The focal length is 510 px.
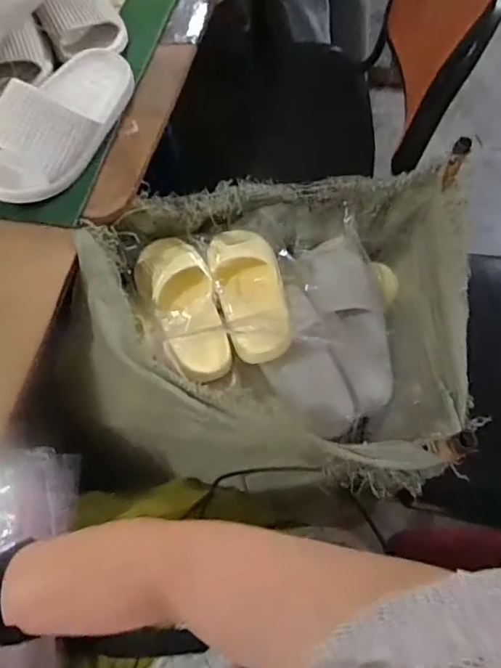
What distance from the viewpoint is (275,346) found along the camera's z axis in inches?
27.59

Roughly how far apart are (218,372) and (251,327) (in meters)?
0.077

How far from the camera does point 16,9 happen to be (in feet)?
2.305

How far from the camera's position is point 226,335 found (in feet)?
2.401

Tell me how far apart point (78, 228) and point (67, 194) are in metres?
0.054

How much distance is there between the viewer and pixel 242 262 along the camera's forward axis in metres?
0.754

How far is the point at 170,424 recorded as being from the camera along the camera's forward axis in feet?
2.119

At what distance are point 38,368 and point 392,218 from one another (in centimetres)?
59.5

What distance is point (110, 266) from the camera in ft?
2.144

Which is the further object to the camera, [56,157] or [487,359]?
[487,359]

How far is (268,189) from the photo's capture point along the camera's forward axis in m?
0.889

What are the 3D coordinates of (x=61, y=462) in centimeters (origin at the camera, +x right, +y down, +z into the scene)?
(-20.4, 13.9, 54.7)

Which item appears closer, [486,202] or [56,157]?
[56,157]

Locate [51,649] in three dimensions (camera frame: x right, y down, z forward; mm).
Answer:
(-203, 321, 516)

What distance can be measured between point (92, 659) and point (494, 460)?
783mm

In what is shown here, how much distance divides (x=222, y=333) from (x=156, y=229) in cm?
20.6

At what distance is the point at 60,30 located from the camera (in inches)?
30.63

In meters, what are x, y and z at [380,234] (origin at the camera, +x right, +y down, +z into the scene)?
(0.225, -0.171, 0.874)

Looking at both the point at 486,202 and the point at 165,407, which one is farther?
the point at 486,202

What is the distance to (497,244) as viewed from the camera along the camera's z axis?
1.740 metres

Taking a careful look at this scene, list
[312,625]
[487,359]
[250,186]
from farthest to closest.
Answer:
[487,359] > [250,186] > [312,625]

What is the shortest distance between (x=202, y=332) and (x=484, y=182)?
148.7 cm

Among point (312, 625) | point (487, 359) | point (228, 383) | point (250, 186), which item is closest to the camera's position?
point (312, 625)
